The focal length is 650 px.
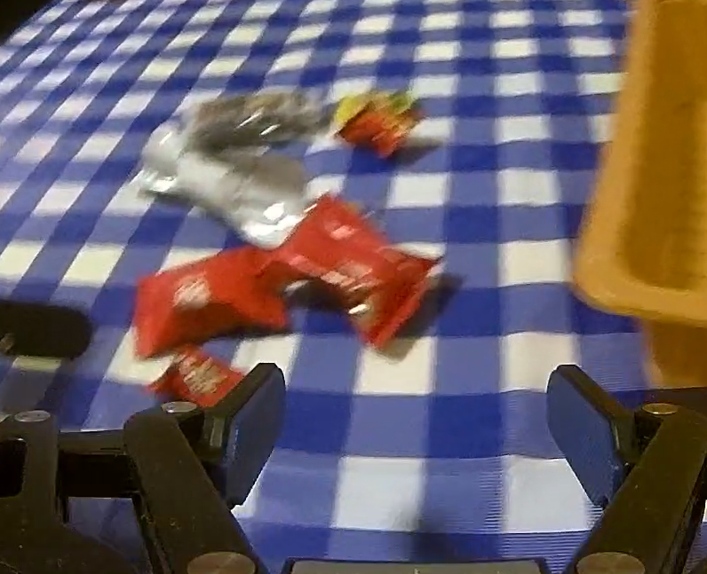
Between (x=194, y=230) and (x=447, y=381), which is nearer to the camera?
(x=447, y=381)

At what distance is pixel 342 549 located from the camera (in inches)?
7.93

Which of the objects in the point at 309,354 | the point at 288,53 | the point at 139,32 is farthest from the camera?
the point at 139,32

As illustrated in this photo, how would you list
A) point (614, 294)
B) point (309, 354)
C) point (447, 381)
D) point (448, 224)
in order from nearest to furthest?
point (614, 294), point (447, 381), point (309, 354), point (448, 224)

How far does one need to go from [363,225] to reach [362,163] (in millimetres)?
87

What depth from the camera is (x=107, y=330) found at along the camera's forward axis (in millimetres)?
293

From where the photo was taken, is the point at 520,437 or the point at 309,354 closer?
the point at 520,437

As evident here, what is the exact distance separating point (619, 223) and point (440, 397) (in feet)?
0.29

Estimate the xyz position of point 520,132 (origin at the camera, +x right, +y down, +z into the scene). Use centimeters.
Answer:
(9.3, -8.6, 35.6)

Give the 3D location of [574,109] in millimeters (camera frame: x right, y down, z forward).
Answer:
(129, -103, 366)

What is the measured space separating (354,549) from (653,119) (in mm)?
210

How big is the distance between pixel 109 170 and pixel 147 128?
50 mm

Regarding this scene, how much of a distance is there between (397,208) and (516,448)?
5.72 inches

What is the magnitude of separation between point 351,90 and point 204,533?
1.273 ft

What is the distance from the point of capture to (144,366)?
0.27 metres

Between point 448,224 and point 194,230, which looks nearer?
point 448,224

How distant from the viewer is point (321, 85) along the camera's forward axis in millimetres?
434

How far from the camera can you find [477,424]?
0.23 meters

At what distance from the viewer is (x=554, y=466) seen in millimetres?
210

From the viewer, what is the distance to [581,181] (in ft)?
1.04

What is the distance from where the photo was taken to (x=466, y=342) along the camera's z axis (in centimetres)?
25.6

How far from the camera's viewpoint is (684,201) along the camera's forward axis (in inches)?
11.47

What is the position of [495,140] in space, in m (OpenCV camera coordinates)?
(0.078, -0.080, 0.353)
